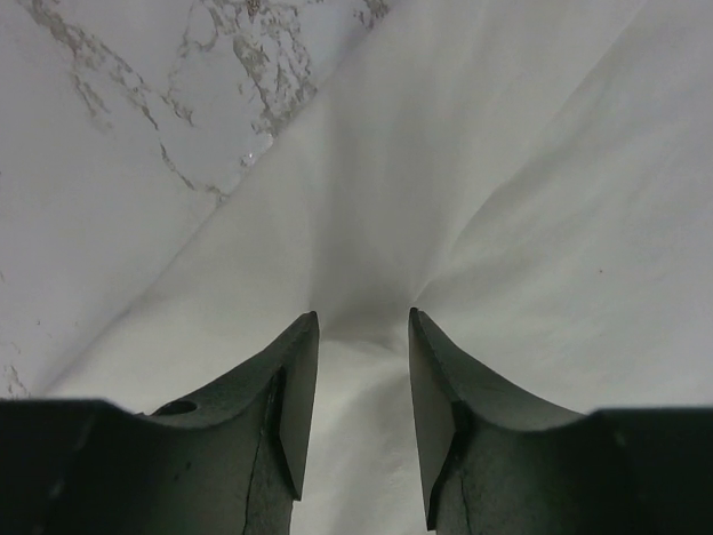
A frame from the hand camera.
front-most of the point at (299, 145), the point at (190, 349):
point at (299, 145)
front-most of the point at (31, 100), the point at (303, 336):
point at (303, 336)
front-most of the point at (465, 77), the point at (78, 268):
point at (465, 77)
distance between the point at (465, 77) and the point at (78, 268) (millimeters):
152
